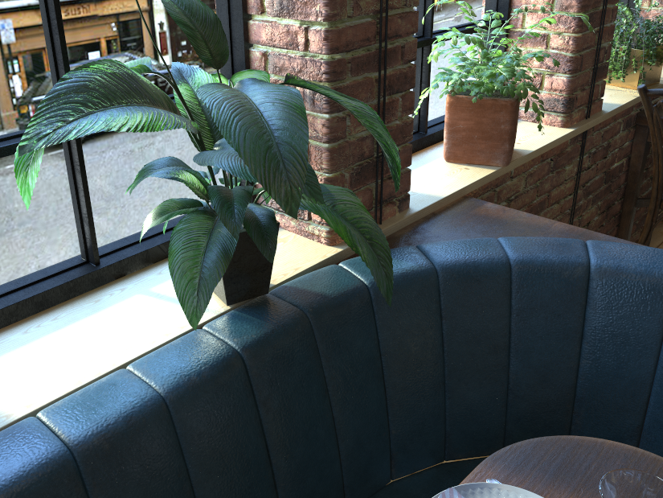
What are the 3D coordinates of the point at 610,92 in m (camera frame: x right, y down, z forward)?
(1.13, -0.64, 2.91)

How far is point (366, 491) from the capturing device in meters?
1.56

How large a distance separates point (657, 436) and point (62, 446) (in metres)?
1.24

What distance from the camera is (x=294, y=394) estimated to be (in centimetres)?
136

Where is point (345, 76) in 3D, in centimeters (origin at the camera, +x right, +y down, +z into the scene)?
(3, -37, 151)

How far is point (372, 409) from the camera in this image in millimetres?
1521

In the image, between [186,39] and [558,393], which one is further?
[558,393]

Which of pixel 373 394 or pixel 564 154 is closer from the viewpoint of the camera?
pixel 373 394

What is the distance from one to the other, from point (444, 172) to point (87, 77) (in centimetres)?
127

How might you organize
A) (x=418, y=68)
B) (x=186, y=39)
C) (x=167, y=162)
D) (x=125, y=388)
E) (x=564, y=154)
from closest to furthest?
1. (x=125, y=388)
2. (x=167, y=162)
3. (x=186, y=39)
4. (x=418, y=68)
5. (x=564, y=154)

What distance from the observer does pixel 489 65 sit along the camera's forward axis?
2.13 meters

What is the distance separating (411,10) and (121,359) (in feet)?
3.30

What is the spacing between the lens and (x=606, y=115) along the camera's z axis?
8.65ft

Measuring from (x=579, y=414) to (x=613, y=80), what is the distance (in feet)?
6.00

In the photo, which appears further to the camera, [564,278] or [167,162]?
[564,278]

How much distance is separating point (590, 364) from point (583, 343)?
0.05 m

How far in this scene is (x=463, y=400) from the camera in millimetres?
1630

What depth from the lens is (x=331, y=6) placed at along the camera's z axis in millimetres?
1414

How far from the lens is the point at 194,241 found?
1227 mm

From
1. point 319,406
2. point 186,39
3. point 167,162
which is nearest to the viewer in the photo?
point 167,162

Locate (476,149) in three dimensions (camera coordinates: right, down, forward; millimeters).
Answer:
(429, -296, 2115)

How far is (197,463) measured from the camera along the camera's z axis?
1.20 m

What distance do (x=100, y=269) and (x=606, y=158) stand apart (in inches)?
84.0
